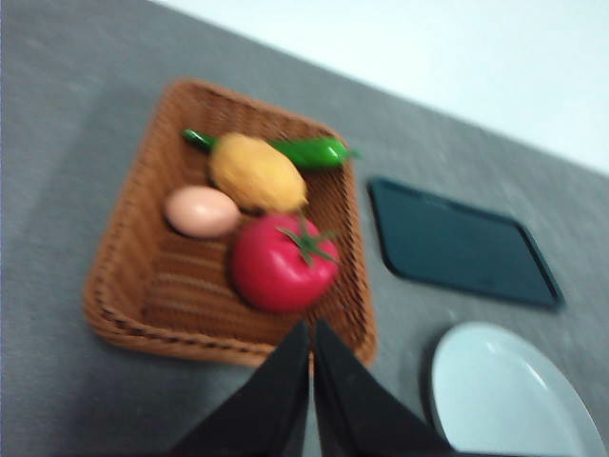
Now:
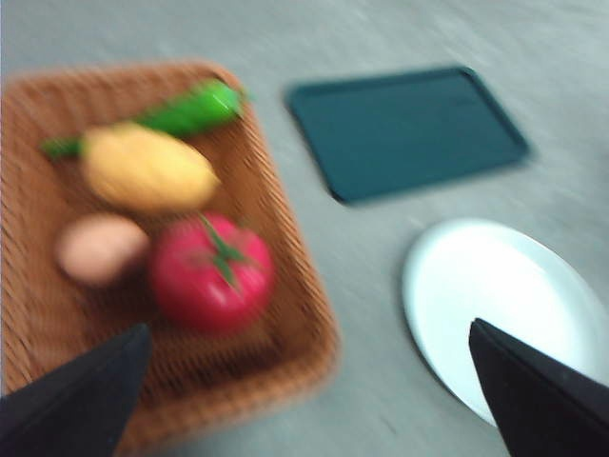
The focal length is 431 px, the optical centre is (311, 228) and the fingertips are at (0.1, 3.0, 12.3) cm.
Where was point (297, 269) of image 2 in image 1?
[354, 284]
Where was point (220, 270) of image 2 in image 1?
[301, 252]
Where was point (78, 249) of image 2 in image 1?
[184, 204]
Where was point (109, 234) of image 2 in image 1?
[216, 202]
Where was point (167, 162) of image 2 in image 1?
[280, 171]
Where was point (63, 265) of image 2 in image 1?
[167, 212]
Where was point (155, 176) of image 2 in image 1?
[267, 177]
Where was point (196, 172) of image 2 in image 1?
[296, 189]
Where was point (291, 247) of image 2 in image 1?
[355, 266]
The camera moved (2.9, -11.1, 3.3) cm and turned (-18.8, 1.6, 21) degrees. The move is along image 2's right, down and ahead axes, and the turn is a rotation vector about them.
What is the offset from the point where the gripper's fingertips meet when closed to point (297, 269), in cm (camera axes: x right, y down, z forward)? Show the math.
In image 1: (354, 284)
Lens distortion: small
Without the rotation = (354, 284) rotated by (18.8, -1.6, -21) degrees = (334, 127)
Parallax in y = 127 − 269 = -142 px
Pixels from centre = 127 − 228 = -101 px
Depth = (focal length × move down − pixels from centre × move ahead) ÷ parallax = (431 × (-11.1) − (-101) × 3.3) ÷ (-142) = (-4784.1 − (-333.3)) ÷ (-142) = -4450.8 ÷ (-142) = 31.3 cm
Right of the camera = (x − centre x) × depth ÷ focal length = (297 − 311) × 31.3 ÷ 431 = -1.0 cm
Down from the camera = (y − centre y) × depth ÷ focal length = (269 − 228) × 31.3 ÷ 431 = 3.0 cm
From the fingertips = (right, down, depth) − fingertips = (-1.0, 3.0, 31.3) − (0.1, 3.0, 12.3) = (-1.1, 0.0, 19.0) cm
Between the fingers? no
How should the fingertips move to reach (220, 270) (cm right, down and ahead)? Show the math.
In image 1: (301, 252)
Lens distortion: small
Without the rotation = (301, 252) rotated by (18.8, -1.6, -21) degrees = (272, 115)
Parallax in y = 115 − 270 = -155 px
Pixels from centre = 115 − 228 = -113 px
Depth = (focal length × move down − pixels from centre × move ahead) ÷ parallax = (431 × (-11.1) − (-113) × 3.3) ÷ (-155) = (-4784.1 − (-372.9)) ÷ (-155) = -4411.2 ÷ (-155) = 28.5 cm
Right of the camera = (x − centre x) × depth ÷ focal length = (220 − 311) × 28.5 ÷ 431 = -6.0 cm
Down from the camera = (y − centre y) × depth ÷ focal length = (270 − 228) × 28.5 ÷ 431 = 2.8 cm
From the fingertips = (right, down, depth) − fingertips = (-6.0, 2.8, 28.5) − (0.1, 3.0, 12.3) = (-6.1, -0.2, 16.2) cm
Between the fingers? no
